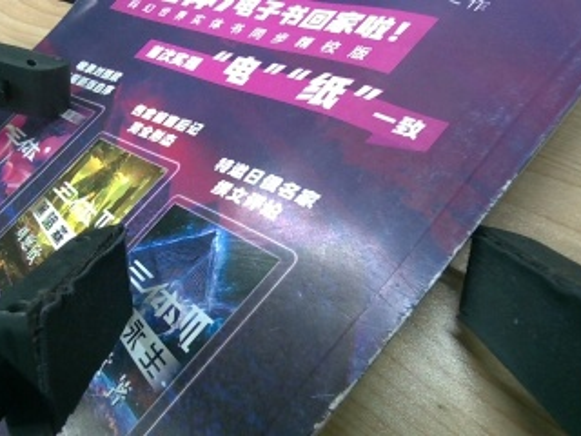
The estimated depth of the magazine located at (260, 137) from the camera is 11.2 centimetres.
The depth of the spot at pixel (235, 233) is 10.0 centimetres.
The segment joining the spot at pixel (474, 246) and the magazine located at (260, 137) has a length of 6.2 centimetres.
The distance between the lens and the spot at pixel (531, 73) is 10.1 centimetres.
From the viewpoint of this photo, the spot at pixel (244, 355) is 8.6 centimetres away.
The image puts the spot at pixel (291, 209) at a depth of 10.0 centimetres.
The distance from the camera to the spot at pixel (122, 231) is 8.3 centimetres.
